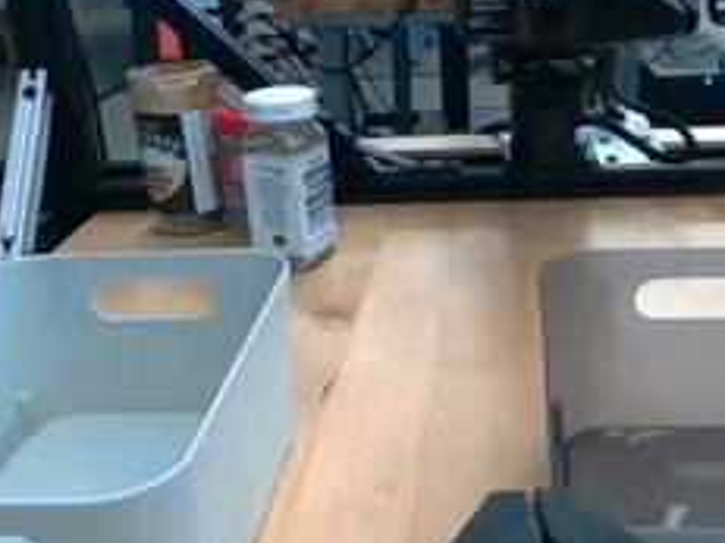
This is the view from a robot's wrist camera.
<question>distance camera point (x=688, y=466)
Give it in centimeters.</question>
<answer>It's roughly 41.6 cm from the lens.</answer>
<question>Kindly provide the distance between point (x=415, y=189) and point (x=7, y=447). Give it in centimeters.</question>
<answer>approx 39.5 cm</answer>
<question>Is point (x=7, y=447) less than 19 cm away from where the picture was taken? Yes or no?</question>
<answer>No</answer>
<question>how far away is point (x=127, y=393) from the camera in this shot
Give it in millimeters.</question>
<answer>491 mm, roughly.</answer>
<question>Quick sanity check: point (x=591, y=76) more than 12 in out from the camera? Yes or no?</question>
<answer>Yes</answer>
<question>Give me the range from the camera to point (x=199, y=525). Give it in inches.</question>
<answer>Looks like 11.9 in.</answer>
